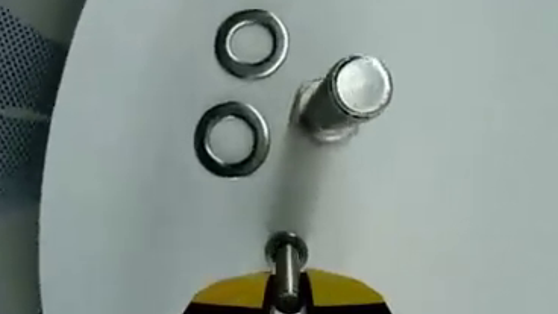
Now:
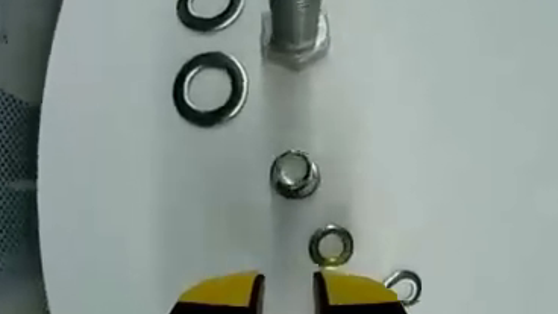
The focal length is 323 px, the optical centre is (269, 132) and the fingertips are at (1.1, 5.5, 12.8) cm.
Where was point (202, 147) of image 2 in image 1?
[211, 194]
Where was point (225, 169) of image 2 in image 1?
[227, 219]
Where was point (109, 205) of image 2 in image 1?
[113, 216]
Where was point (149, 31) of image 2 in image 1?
[182, 54]
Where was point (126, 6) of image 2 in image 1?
[162, 16]
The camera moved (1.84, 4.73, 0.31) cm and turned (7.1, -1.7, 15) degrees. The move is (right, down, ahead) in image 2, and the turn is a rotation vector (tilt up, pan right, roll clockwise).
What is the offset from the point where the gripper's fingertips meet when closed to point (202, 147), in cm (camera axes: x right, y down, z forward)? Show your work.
Same point in image 1: (211, 194)
Lens distortion: small
With the camera's turn undone = (211, 194) rotated by (-7.1, 1.7, -15) degrees = (243, 248)
Shift in y = 248 − 147 = 101 px
Pixels from centre = 248 − 132 = 116 px
Depth = (focal length × move down − pixels from centre × move ahead) / shift = (323 × 4.73 − 116 × 0.31) / 101 = (1527.79 − 35.96) / 101 = 1491.83 / 101 = 14.8 cm
Right of the camera = (x − centre x) × depth / focal length = (202 − 269) × 14.8 / 323 = -3.1 cm
Down from the camera = (y − centre y) × depth / focal length = (147 − 132) × 14.8 / 323 = 0.7 cm
Offset = (right, down, depth) − fingertips = (-3.1, 0.7, 14.8) − (1.1, 5.5, 12.8) = (-4.2, -4.8, 2.0) cm
Is that point where the fingertips would close? no
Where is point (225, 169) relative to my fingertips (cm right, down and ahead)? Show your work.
Same point in image 1: (227, 219)
Lens distortion: small
With the camera's turn undone = (227, 219) rotated by (-7.1, 1.7, -15) degrees = (265, 270)
Shift in y = 270 − 169 = 101 px
Pixels from centre = 270 − 132 = 138 px
Depth = (focal length × move down − pixels from centre × move ahead) / shift = (323 × 4.73 − 138 × 0.31) / 101 = (1527.79 − 42.78) / 101 = 1485.01 / 101 = 14.7 cm
Right of the camera = (x − centre x) × depth / focal length = (225 − 269) × 14.7 / 323 = -2.0 cm
Down from the camera = (y − centre y) × depth / focal length = (169 − 132) × 14.7 / 323 = 1.7 cm
Offset = (right, down, depth) − fingertips = (-2.0, 1.7, 14.7) − (1.1, 5.5, 12.8) = (-3.1, -3.8, 1.9) cm
Is that point where the fingertips would close? no
